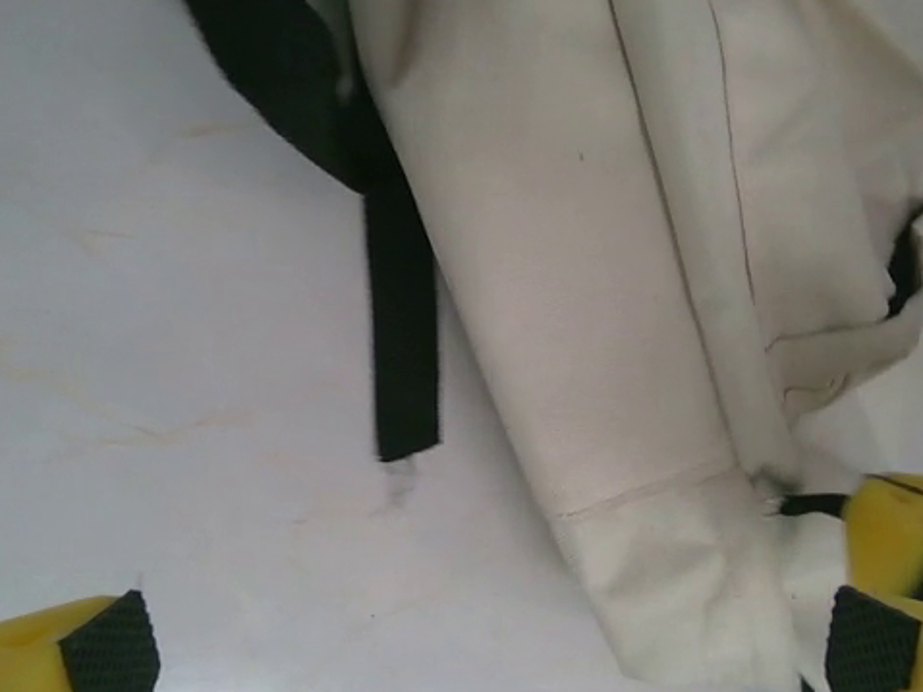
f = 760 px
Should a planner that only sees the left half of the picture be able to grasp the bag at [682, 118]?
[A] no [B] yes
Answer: A
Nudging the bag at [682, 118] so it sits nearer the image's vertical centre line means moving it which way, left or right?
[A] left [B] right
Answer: A
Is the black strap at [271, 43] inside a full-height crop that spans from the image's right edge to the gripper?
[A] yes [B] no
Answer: B
